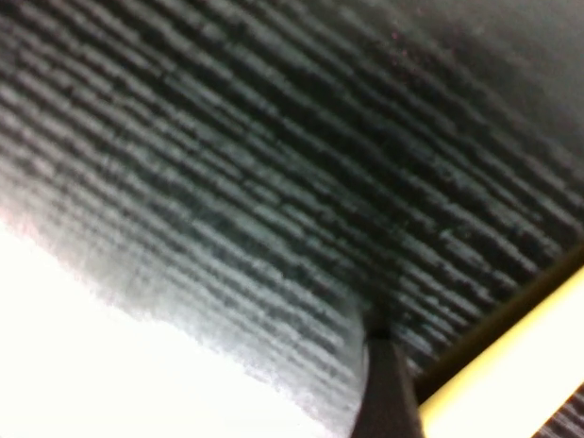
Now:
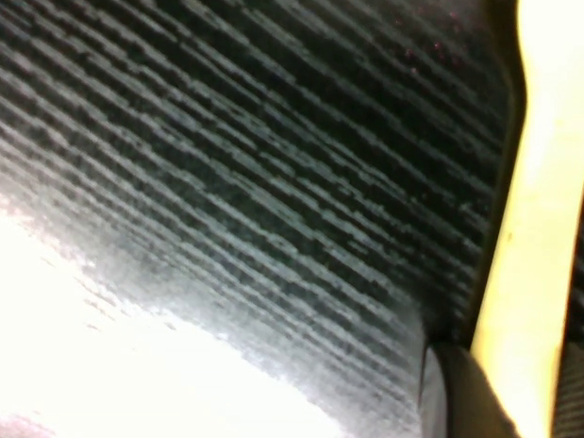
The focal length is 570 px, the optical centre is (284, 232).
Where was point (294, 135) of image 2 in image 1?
[278, 164]
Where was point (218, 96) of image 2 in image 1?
[203, 126]
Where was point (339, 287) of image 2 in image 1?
[323, 312]
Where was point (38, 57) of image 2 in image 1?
[23, 90]
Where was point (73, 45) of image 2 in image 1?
[58, 79]
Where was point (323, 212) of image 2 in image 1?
[308, 239]
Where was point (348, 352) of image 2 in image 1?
[332, 373]
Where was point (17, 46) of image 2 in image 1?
[3, 80]
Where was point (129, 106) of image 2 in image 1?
[115, 137]
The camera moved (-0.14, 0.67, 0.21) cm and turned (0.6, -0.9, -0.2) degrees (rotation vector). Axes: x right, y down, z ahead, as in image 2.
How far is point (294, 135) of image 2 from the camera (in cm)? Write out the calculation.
Same point in image 1: (278, 164)
Lens distortion: small
With the camera's turn undone = (278, 164) rotated by (-0.6, 0.9, 0.2) degrees = (287, 170)
Shift in y = 170 - 135 = 35 px
Pixels from centre = 170 - 232 = -62 px
Depth = (focal length * move down - pixels from centre * move ahead) / shift = (570 * 0.67 - (-62) * 0.21) / 35 = (381.9 - (-13.02)) / 35 = 394.92 / 35 = 11.3 cm
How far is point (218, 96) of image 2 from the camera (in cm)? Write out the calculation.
Same point in image 1: (203, 126)
Lens distortion: small
With the camera's turn undone = (203, 126) rotated by (-0.6, 0.9, 0.2) degrees = (213, 132)
Shift in y = 132 - 96 = 36 px
Pixels from centre = 132 - 232 = -100 px
Depth = (focal length * move down - pixels from centre * move ahead) / shift = (570 * 0.67 - (-100) * 0.21) / 36 = (381.9 - (-21)) / 36 = 402.9 / 36 = 11.2 cm
